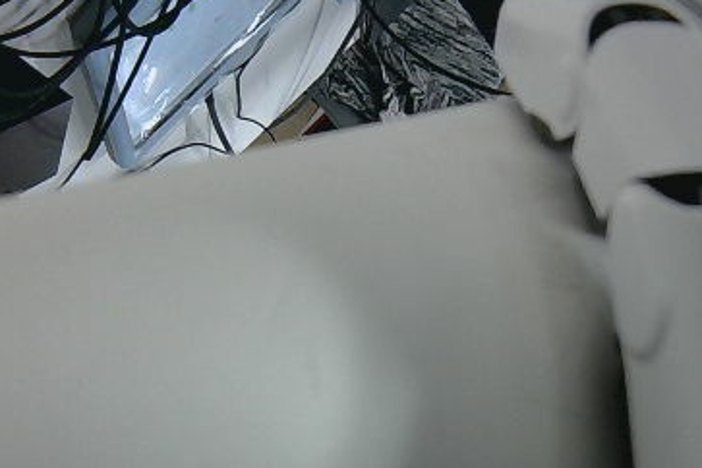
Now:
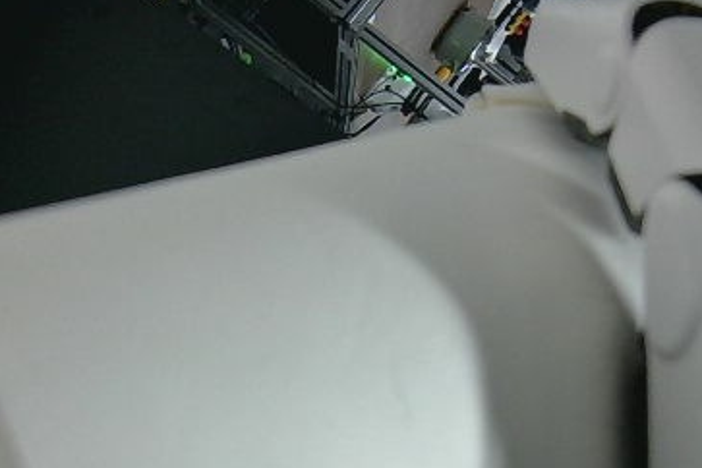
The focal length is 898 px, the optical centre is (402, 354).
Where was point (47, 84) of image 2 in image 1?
hidden
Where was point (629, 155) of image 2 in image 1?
moved
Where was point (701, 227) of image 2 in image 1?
moved
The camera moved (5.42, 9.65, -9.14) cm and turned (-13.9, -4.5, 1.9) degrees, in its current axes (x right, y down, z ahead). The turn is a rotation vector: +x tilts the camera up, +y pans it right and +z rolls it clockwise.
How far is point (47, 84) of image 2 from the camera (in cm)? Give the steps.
In image 1: hidden, so can't triangulate
Depth ~ 67.8 cm
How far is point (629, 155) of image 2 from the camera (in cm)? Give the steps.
In image 1: it moved, so can't triangulate
Depth ~ 11.2 cm
